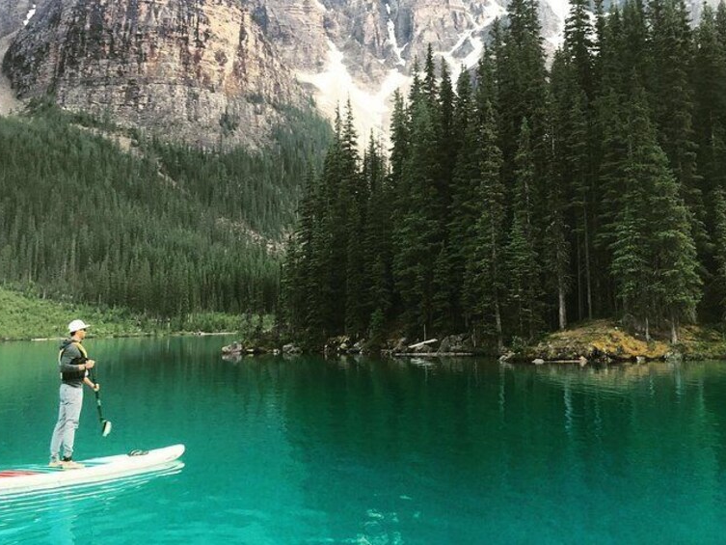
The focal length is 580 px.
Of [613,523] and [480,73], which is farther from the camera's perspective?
[480,73]

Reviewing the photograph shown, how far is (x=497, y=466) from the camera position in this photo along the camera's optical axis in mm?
15391

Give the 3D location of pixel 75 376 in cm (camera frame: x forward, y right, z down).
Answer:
(1523, -748, 271)

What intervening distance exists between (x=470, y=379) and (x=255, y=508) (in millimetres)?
24249

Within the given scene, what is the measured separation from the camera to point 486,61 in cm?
6816

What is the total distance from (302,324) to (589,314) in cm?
3512

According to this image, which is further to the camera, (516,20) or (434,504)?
(516,20)

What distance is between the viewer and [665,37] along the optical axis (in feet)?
195

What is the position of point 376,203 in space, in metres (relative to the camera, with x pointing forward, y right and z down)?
(67.23, 1.60, -8.11)

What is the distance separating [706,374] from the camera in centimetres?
3357

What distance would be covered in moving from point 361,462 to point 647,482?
24.4ft

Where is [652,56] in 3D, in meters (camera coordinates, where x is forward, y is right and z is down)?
(59.07, 30.12, -22.49)

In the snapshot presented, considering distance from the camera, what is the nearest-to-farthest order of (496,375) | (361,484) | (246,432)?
1. (361,484)
2. (246,432)
3. (496,375)

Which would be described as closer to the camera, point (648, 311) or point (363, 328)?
point (648, 311)

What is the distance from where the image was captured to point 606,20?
70.5 m

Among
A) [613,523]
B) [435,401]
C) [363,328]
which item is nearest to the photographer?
[613,523]

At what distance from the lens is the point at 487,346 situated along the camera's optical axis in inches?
2041

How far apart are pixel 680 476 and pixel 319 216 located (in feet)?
211

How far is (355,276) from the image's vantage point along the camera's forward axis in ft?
213

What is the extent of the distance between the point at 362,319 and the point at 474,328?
16.0 metres

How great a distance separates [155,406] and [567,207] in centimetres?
3767

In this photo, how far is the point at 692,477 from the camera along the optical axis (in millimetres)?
13868

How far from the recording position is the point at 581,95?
2181 inches
